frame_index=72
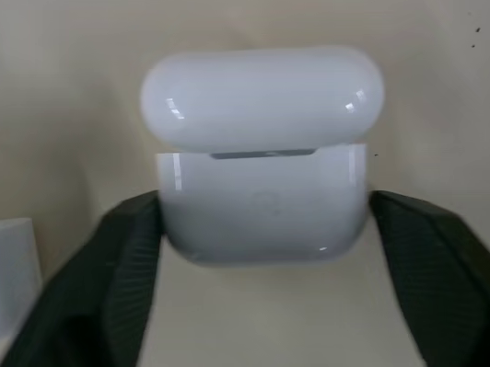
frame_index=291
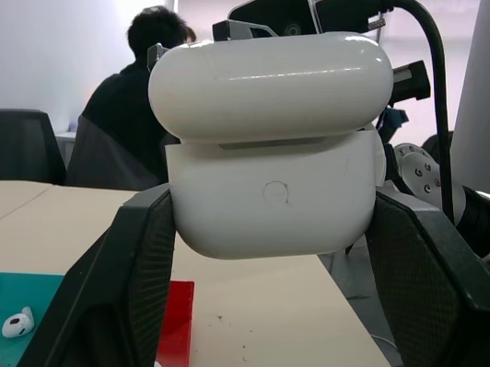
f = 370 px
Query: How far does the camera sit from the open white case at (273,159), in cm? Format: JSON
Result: {"value_cm": 9}
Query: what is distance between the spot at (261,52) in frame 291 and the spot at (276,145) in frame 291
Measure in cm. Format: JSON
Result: {"value_cm": 2}
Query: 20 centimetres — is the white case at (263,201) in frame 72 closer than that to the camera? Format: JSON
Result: {"value": true}
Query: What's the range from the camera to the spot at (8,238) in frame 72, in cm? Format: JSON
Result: {"value_cm": 9}
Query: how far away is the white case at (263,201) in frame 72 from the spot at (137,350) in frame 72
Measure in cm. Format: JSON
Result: {"value_cm": 4}
